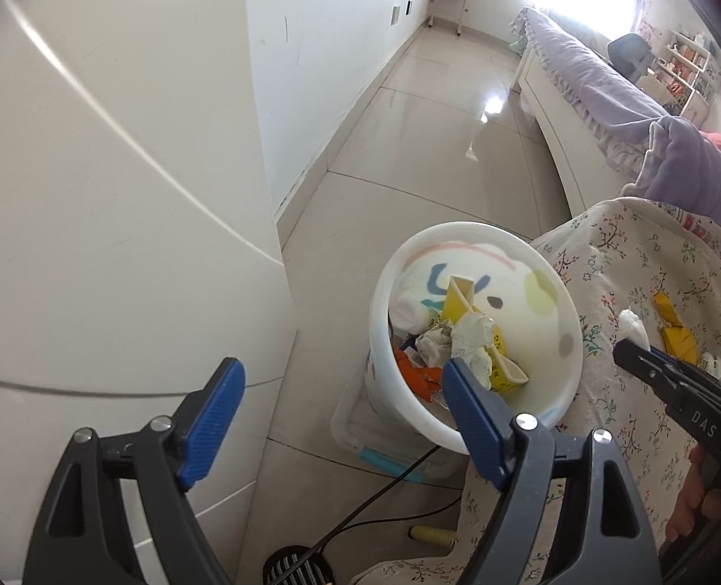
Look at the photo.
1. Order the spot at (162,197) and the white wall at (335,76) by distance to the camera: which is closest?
spot at (162,197)
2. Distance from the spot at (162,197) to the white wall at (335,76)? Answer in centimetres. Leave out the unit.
61.1
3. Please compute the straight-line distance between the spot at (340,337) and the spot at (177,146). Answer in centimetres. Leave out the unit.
44.1
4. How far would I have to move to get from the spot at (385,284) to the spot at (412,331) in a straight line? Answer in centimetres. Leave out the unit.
8.6
